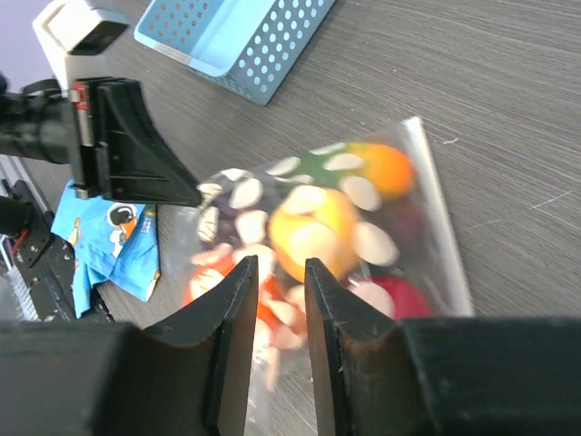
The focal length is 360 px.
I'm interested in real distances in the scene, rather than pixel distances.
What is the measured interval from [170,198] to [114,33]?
0.456 ft

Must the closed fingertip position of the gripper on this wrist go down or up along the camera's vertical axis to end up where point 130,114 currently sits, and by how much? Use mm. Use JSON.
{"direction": "up", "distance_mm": 107}

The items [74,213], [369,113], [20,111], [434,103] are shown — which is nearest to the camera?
[20,111]

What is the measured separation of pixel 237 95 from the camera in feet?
1.528

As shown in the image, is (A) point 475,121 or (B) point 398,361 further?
(A) point 475,121

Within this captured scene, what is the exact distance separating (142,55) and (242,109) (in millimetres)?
277

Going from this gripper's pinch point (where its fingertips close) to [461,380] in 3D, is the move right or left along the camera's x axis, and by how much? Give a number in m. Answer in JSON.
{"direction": "right", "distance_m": 0.018}

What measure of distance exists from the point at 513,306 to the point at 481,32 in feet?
0.830

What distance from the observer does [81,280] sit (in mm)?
484

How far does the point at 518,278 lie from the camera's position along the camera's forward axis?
0.268 m

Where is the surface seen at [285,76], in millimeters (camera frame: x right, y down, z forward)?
(0, -176, 431)

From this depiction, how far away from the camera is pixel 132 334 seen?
3.9cm

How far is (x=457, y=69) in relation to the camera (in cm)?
33.6

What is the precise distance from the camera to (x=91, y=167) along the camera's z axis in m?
0.304

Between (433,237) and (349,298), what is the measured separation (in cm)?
23.0

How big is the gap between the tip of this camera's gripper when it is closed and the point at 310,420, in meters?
0.227

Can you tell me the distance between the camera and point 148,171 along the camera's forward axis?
0.311m

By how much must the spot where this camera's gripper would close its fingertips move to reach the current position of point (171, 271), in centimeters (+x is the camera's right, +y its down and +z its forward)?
(-13.8, 4.2, 28.8)

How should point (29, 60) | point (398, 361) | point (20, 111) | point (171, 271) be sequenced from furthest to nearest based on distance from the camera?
point (29, 60) > point (171, 271) > point (20, 111) > point (398, 361)

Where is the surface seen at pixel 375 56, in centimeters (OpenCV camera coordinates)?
(9.7, -17.8, 38.3)

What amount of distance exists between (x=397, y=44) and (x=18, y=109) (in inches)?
14.26

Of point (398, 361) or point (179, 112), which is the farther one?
point (179, 112)

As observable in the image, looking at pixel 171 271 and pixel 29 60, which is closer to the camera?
pixel 171 271

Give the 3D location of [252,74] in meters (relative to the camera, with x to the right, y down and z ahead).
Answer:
(-0.036, -0.162, 0.390)

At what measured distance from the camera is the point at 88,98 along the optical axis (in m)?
0.269

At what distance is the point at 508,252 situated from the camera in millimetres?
276

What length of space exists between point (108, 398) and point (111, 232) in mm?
469
